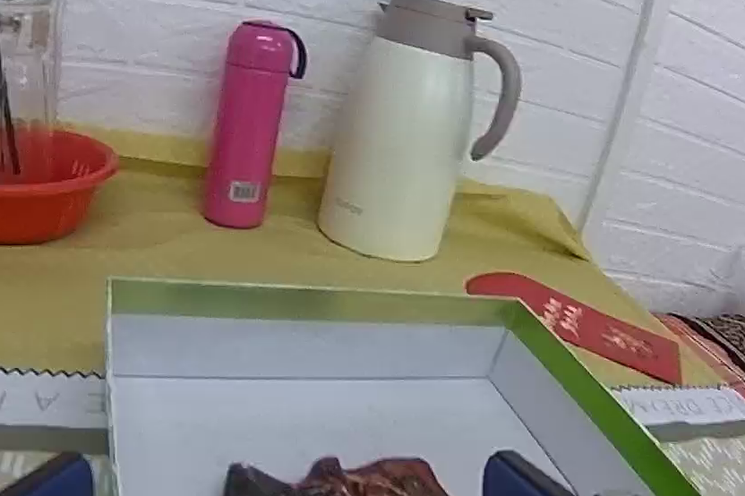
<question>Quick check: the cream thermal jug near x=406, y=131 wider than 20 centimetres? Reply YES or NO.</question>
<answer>NO</answer>
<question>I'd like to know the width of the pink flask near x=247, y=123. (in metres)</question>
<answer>Just about 0.063 metres.</answer>
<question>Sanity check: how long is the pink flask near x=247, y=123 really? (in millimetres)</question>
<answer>201 millimetres or so.</answer>
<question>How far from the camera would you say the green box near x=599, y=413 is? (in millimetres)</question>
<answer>Around 367 millimetres.</answer>
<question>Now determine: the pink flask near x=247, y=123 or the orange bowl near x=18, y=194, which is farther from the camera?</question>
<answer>My answer is the pink flask.</answer>
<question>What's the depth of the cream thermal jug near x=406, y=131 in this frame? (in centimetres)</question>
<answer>About 60.6 centimetres.</answer>
